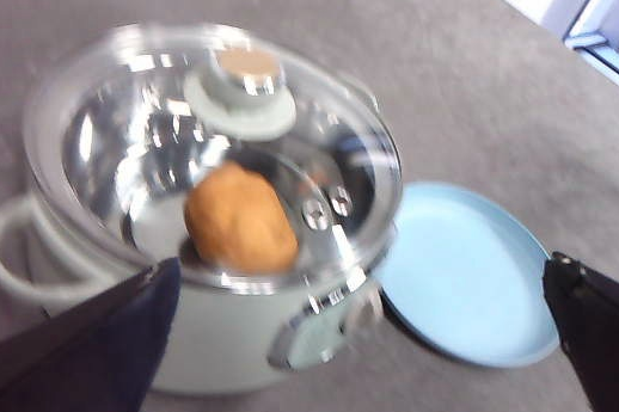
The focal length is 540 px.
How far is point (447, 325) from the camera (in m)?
0.47
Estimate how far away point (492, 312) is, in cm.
50.0
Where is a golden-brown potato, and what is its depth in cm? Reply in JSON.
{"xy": [240, 217], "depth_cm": 36.0}
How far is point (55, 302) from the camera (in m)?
0.27
